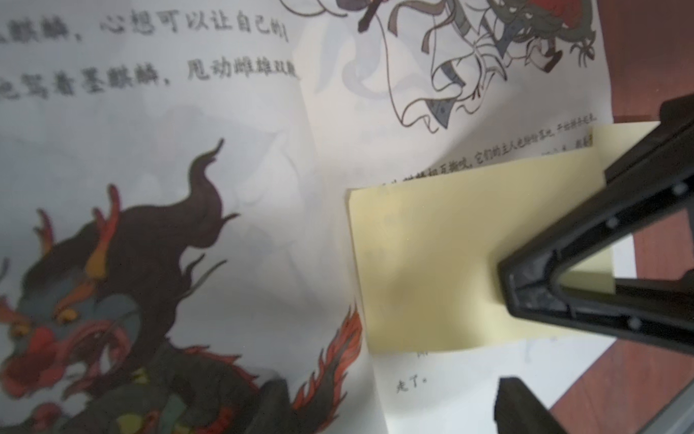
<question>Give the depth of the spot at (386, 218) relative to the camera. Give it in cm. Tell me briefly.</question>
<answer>The spot at (386, 218) is at a depth of 11.4 cm.</answer>
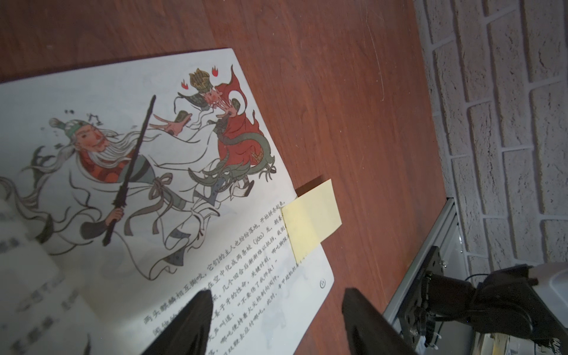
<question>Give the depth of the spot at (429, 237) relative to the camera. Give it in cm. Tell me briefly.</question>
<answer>The spot at (429, 237) is at a depth of 41.6 cm.</answer>
